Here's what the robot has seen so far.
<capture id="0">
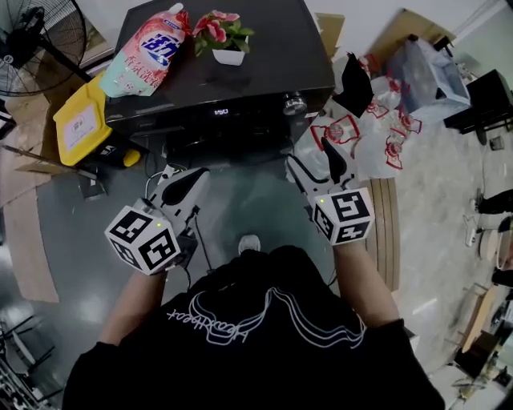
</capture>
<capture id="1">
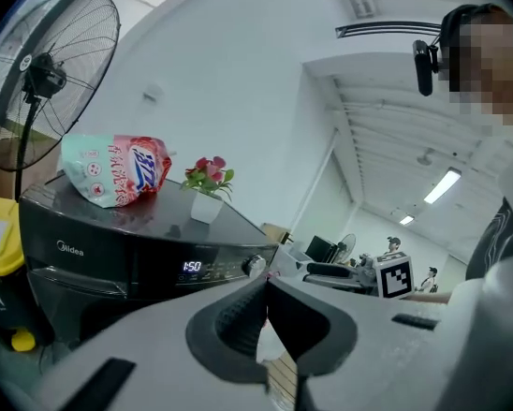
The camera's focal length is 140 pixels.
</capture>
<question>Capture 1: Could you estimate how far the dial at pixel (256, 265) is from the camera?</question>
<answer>0.35 meters</answer>
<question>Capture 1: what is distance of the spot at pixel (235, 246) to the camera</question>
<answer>0.31 meters</answer>
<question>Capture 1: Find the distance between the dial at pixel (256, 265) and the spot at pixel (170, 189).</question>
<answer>0.39 meters</answer>
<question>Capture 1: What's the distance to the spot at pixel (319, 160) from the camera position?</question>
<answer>1.91 meters</answer>
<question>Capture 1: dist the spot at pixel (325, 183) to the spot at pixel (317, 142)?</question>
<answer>1.03 meters</answer>
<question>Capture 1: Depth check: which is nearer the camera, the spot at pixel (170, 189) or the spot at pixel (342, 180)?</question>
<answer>The spot at pixel (170, 189)</answer>
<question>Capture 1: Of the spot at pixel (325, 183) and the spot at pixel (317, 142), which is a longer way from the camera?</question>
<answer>The spot at pixel (325, 183)</answer>
